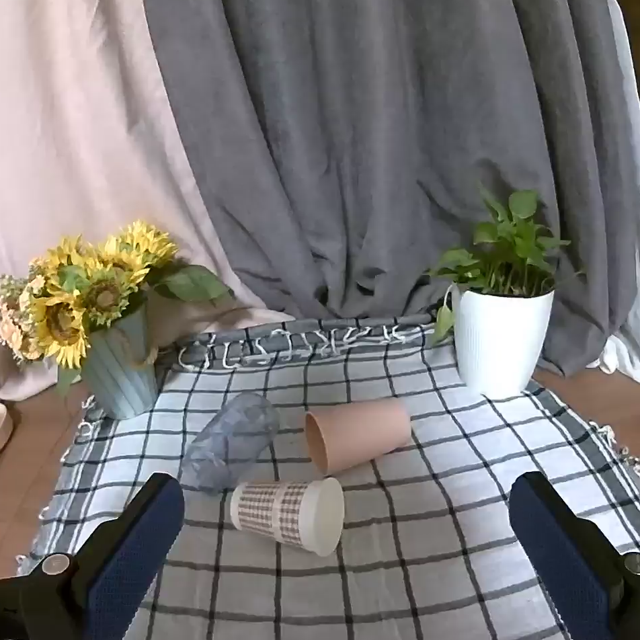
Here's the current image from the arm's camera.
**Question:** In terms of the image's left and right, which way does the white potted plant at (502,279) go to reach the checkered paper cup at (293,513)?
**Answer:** left

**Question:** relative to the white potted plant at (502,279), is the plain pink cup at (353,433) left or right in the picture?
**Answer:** left

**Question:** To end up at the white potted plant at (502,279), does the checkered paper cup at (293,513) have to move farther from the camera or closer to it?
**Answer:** farther

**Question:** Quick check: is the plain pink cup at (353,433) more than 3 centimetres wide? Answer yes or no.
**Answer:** yes

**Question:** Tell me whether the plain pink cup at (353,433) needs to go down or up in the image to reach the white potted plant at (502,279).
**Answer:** up

